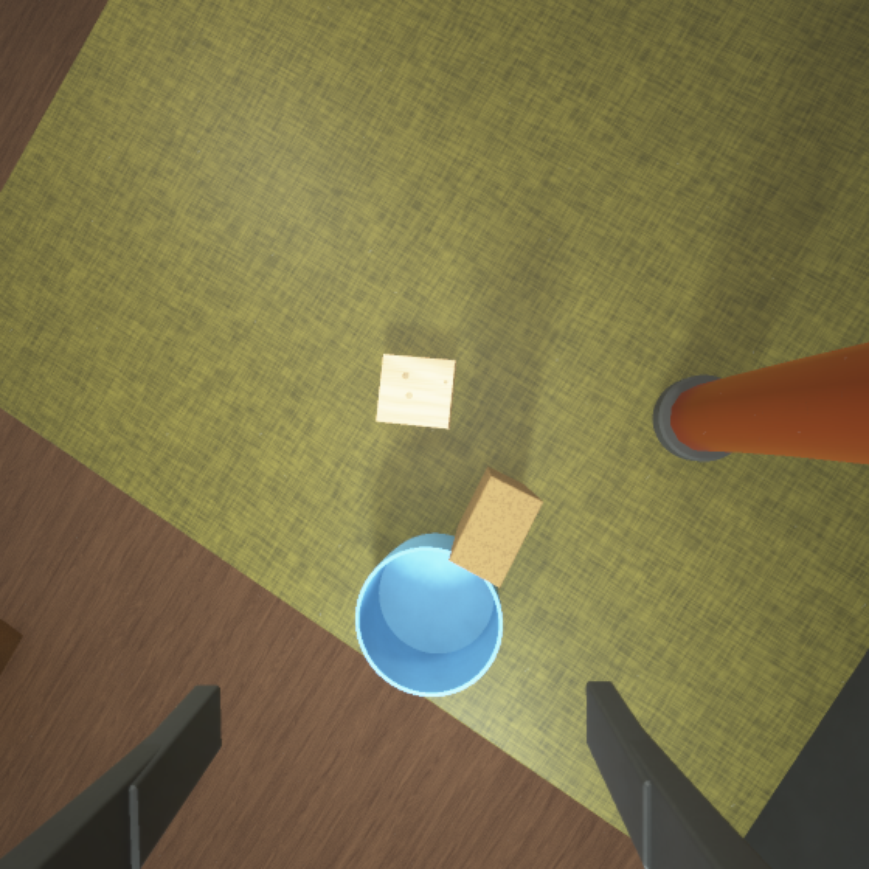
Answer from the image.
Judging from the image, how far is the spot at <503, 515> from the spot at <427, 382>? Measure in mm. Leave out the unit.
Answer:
196
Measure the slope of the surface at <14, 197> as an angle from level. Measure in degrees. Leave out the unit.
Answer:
0
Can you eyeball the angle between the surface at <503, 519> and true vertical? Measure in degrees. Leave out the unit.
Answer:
90
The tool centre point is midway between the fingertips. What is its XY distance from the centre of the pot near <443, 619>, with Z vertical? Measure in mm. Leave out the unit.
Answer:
100
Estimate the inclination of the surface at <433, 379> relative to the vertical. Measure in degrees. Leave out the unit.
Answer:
90
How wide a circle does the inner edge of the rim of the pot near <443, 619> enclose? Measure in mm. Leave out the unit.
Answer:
133
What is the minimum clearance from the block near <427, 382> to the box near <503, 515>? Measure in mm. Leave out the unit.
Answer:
60
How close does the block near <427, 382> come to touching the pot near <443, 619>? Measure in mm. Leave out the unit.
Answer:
116
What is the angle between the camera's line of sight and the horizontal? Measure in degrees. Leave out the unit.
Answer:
84
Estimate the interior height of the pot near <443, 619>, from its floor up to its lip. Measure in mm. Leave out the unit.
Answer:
76
